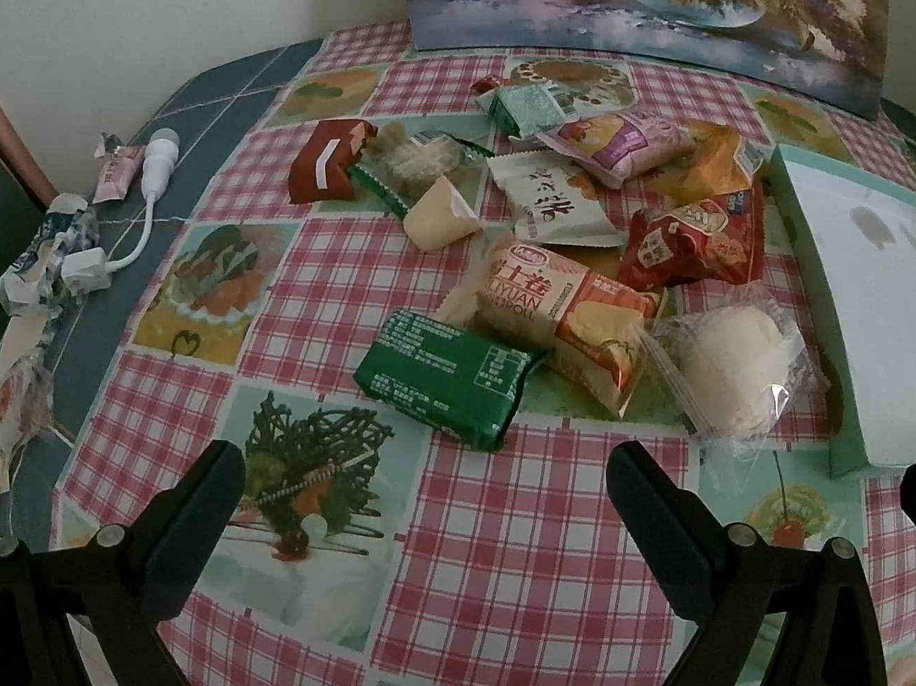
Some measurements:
To pick up the green packet at 450,379, how wide is it across? In millimeters, please. Roughly is fine. -> 43 mm, roughly.
From where this photo was taken, how far away is the red wrapper at 709,238? In millimeters, please. Roughly is fine. -> Somewhere near 160 mm.
